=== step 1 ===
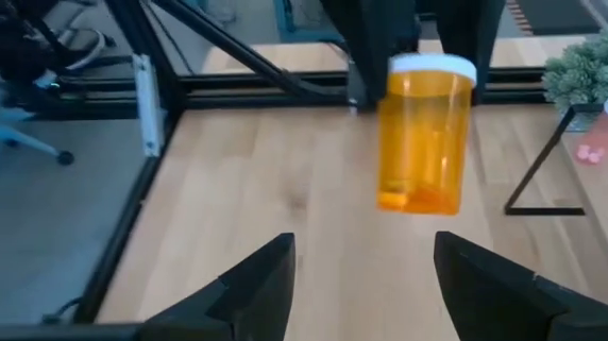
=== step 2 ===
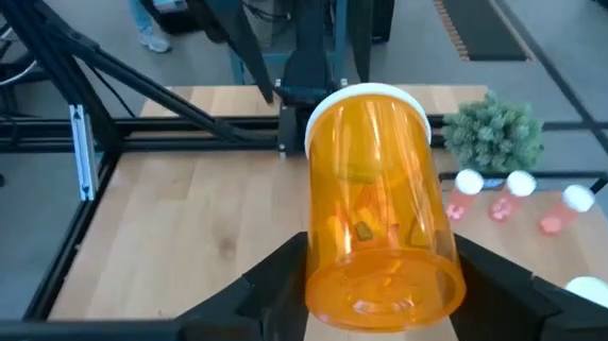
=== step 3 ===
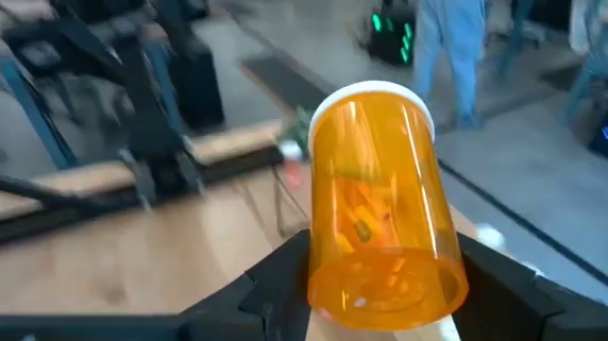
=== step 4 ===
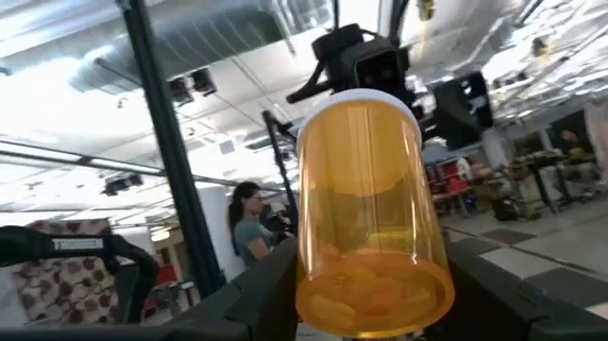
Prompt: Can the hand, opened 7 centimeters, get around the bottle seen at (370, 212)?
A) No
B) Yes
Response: B

